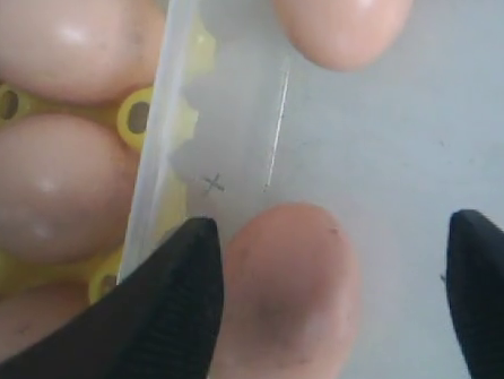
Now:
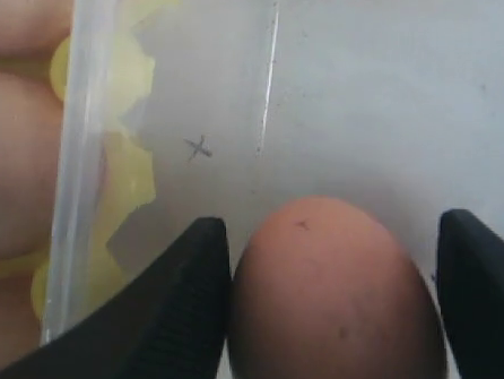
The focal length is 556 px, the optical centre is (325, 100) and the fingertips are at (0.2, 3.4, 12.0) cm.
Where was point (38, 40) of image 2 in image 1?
[111, 94]
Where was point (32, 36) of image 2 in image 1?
[106, 92]
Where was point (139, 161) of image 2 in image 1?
[177, 190]
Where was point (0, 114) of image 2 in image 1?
[84, 149]
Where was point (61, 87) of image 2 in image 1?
[125, 130]
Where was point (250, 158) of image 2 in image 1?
[258, 193]
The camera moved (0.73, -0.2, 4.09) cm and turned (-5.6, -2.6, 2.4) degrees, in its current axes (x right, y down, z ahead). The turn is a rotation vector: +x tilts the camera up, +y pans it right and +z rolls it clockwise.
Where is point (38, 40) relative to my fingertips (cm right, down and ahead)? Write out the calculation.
In image 1: (111, 94)
Lens distortion: small
Without the rotation = (111, 94) rotated by (5.6, 2.6, -2.4) degrees = (137, 48)
Disparity in x = 137 − 38 = 99 px
Pixels from centre = 137 − 325 = -188 px
Depth = (focal length × move right − pixels from centre × move ahead) / disparity = (556 × 0.73 − (-188) × 4.09) / 99 = (405.88 − (-768.92)) / 99 = 1174.8 / 99 = 11.9 cm
Right of the camera = (x − centre x) × depth / focal length = (38 − 325) × 11.9 / 556 = -6.1 cm
Down from the camera = (y − centre y) × depth / focal length = (40 − 100) × 11.9 / 556 = -1.3 cm
Offset = (right, down, depth) − fingertips = (-6.1, -1.3, 11.9) − (0.2, 3.4, 12.0) = (-6.3, -4.7, -0.1) cm
Between the fingers? no
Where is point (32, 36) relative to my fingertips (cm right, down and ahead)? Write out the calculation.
In image 1: (106, 92)
Lens distortion: small
Without the rotation = (106, 92) rotated by (5.6, 2.6, -2.4) degrees = (132, 47)
Disparity in x = 132 − 32 = 100 px
Pixels from centre = 132 − 325 = -193 px
Depth = (focal length × move right − pixels from centre × move ahead) / disparity = (556 × 0.73 − (-193) × 4.09) / 100 = (405.88 − (-789.37)) / 100 = 1195.25 / 100 = 12.0 cm
Right of the camera = (x − centre x) × depth / focal length = (32 − 325) × 12.0 / 556 = -6.3 cm
Down from the camera = (y − centre y) × depth / focal length = (36 − 100) × 12.0 / 556 = -1.4 cm
Offset = (right, down, depth) − fingertips = (-6.3, -1.4, 12.0) − (0.2, 3.4, 12.0) = (-6.5, -4.8, 0.0) cm
Between the fingers? no
